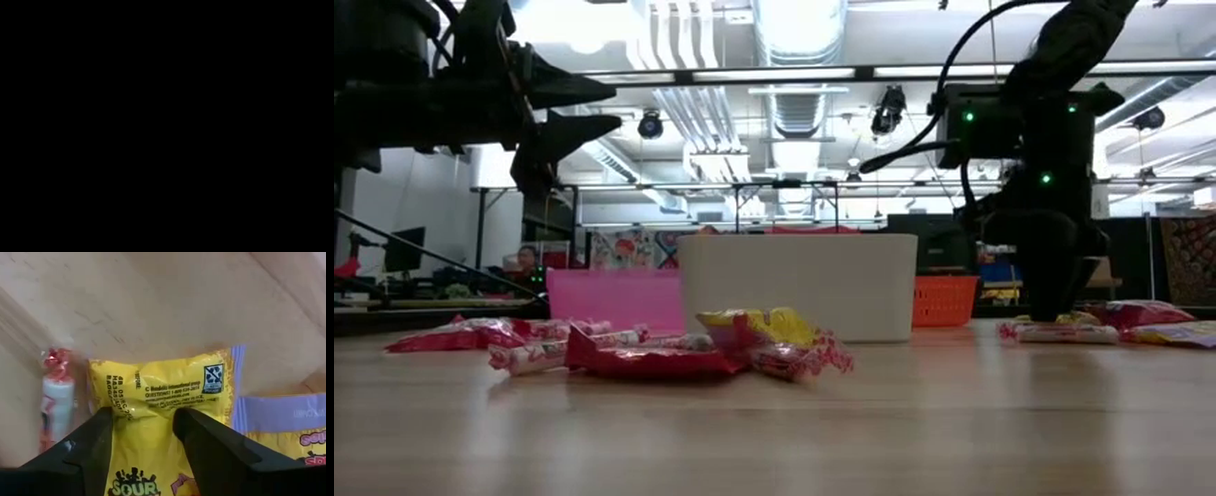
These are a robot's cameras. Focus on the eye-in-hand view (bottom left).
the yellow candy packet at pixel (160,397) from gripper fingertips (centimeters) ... 1.7
